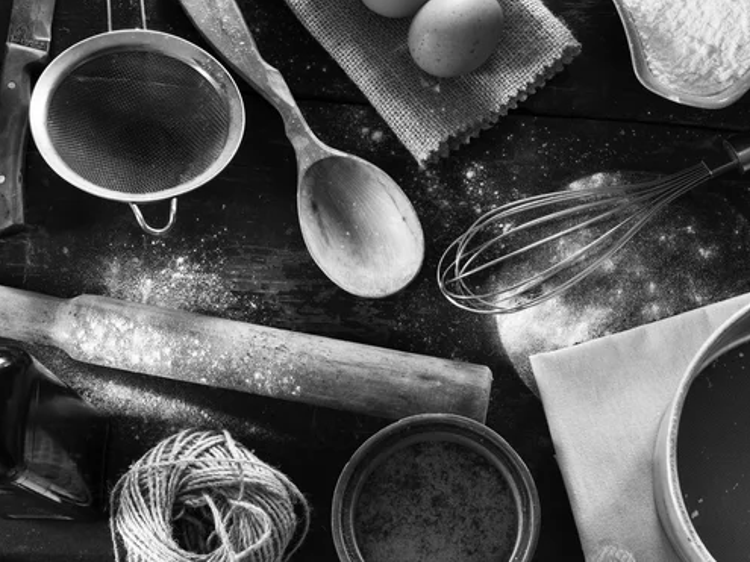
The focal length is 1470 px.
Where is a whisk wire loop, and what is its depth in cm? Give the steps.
Position in the image: (541, 214)
Opposite edges: (441, 290), (711, 171)
Size in the image = sqrt((711 - 441)^2 + (290 - 171)^2) = 295 px
True size ≈ 16.9 cm
Depth = focal length * true size / size in the image = 1470 * 16.9 / 295 = 84.2 cm
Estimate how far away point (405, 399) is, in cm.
79.8
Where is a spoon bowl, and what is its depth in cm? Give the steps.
Position in the image: (358, 224)
Opposite edges: (317, 159), (400, 288)
Size in the image = sqrt((400 - 317)^2 + (288 - 159)^2) = 153 px
True size ≈ 8.6 cm
Depth = focal length * true size / size in the image = 1470 * 8.6 / 153 = 82.6 cm
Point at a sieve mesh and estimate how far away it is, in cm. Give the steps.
Position in the image: (137, 121)
Opposite edges: (47, 117), (228, 126)
Size in the image = sqrt((228 - 47)^2 + (126 - 117)^2) = 181 px
True size ≈ 10.1 cm
Depth = focal length * true size / size in the image = 1470 * 10.1 / 181 = 82.0 cm
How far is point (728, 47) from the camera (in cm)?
80.9
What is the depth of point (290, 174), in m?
0.85
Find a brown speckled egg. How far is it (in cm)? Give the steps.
Position in the image: (456, 32)
Opposite edges: (415, 62), (497, 2)
Size in the image = sqrt((497 - 415)^2 + (62 - 2)^2) = 102 px
True size ≈ 5.6 cm
Depth = focal length * true size / size in the image = 1470 * 5.6 / 102 = 80.7 cm
